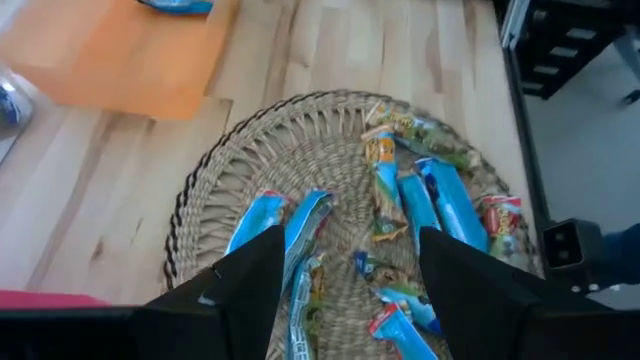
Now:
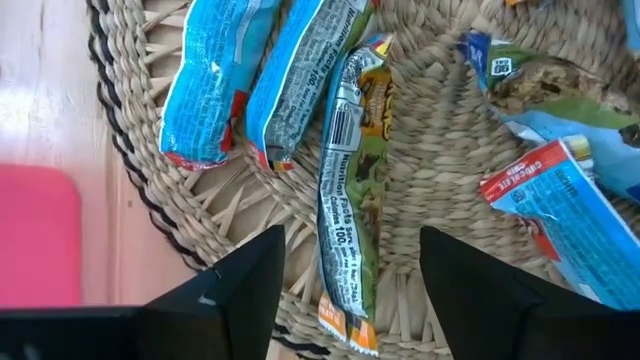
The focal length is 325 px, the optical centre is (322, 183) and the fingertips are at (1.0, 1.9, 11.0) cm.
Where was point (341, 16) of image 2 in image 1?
[302, 242]
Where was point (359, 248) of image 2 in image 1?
[308, 355]
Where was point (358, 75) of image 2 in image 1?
[309, 269]
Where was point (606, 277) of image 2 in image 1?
out of view
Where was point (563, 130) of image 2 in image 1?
[398, 297]
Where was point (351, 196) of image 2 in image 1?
[304, 327]
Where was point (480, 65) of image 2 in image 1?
[361, 267]
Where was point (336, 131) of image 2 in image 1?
[299, 293]
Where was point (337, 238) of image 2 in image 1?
[297, 349]
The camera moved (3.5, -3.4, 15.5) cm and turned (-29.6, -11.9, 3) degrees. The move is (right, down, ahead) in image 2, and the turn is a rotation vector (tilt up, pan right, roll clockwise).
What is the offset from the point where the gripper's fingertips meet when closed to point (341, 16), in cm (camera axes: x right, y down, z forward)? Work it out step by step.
Same point in image 1: (302, 242)
Lens distortion: small
Without the rotation = (302, 242) rotated by (29.6, 11.9, -3) degrees = (371, 67)
Shift in y = 67 - 16 = 51 px
Pixels from centre = 67 - 183 = -116 px
Depth = (focal length * move down - pixels from centre * move ahead) / shift = (325 * (-3.4) - (-116) * 15.5) / 51 = (-1105 - (-1798)) / 51 = 693 / 51 = 13.6 cm
Right of the camera = (x - centre x) * depth / focal length = (341 - 322) * 13.6 / 325 = 0.8 cm
Down from the camera = (y - centre y) * depth / focal length = (16 - 183) * 13.6 / 325 = -7.0 cm
Offset = (right, down, depth) - fingertips = (0.8, -7.0, 13.6) - (1.0, 1.9, 11.0) = (-0.2, -8.9, 2.6) cm
Would the fingertips close on that exact spot? no
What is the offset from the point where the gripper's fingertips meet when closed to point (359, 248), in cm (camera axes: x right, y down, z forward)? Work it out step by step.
Same point in image 1: (308, 355)
Lens distortion: small
Without the rotation = (308, 355) rotated by (29.6, 11.9, -3) degrees = (379, 173)
Shift in y = 173 - 248 = -75 px
Pixels from centre = 173 - 183 = -10 px
Depth = (focal length * move down - pixels from centre * move ahead) / shift = (325 * (-3.4) - (-10) * 15.5) / (-75) = (-1105 - (-155)) / (-75) = -950 / (-75) = 12.7 cm
Right of the camera = (x - centre x) * depth / focal length = (359 - 322) * 12.7 / 325 = 1.4 cm
Down from the camera = (y - centre y) * depth / focal length = (248 - 183) * 12.7 / 325 = 2.5 cm
Offset = (right, down, depth) - fingertips = (1.4, 2.5, 12.7) - (1.0, 1.9, 11.0) = (0.4, 0.6, 1.7) cm
Would the fingertips close on that exact spot? maybe
